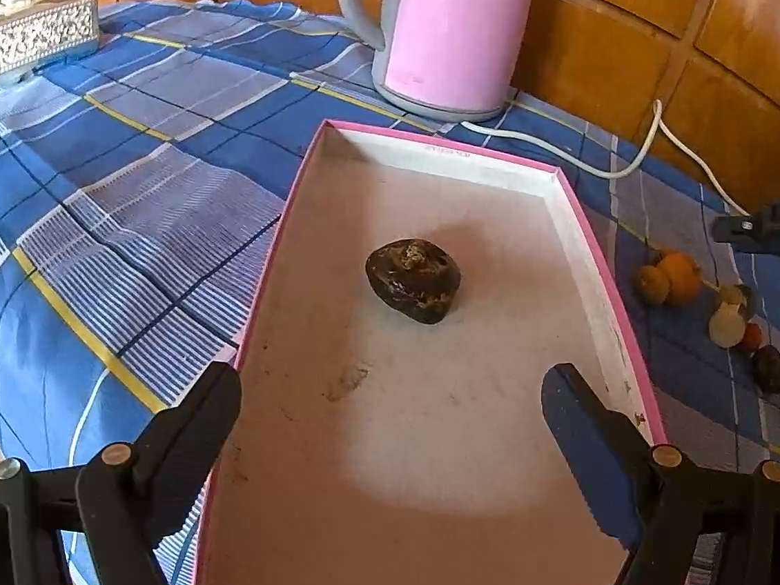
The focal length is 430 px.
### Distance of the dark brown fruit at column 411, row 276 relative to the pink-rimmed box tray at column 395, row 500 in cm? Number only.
10.5

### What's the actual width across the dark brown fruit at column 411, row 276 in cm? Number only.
4.8

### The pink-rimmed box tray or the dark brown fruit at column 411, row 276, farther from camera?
dark brown fruit

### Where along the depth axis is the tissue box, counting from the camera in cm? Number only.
37.0

